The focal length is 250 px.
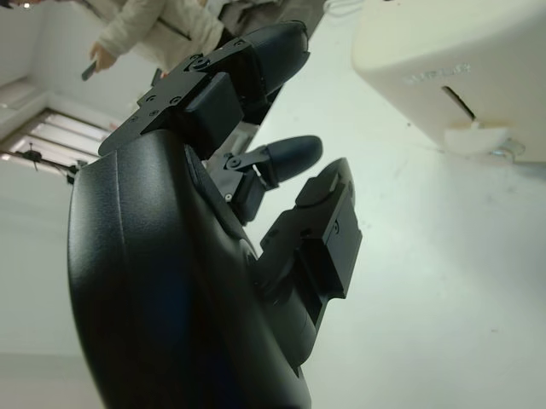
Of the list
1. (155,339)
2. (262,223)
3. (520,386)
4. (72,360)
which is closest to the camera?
(155,339)

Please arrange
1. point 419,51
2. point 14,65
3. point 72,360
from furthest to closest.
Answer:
point 14,65 > point 72,360 > point 419,51

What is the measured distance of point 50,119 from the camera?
3.65 m

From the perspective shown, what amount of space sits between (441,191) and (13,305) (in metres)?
2.44

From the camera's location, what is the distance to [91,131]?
3844 mm

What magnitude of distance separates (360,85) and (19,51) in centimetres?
441.2

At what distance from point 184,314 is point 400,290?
278 mm

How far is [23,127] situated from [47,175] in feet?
4.17

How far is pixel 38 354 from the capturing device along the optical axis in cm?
149.1

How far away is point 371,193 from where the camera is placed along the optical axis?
320mm

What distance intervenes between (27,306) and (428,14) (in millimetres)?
2461

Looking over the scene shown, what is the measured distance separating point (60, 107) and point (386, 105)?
4927 millimetres

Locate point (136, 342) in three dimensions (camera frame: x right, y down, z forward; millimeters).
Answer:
(-19, 21, 37)

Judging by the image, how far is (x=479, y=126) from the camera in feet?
0.58

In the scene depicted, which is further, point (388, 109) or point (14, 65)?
point (14, 65)

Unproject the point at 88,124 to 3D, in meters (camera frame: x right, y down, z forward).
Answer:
(-2.756, -1.135, 3.909)

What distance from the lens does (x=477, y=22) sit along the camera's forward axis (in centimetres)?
11.8

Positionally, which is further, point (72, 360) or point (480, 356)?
point (72, 360)

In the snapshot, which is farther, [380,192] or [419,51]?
[380,192]

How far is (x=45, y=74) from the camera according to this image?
3.47 m

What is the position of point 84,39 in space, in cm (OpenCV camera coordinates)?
(-229.8, -200.9, 316.2)

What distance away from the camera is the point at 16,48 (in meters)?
2.92

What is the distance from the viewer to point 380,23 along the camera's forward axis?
0.557 ft
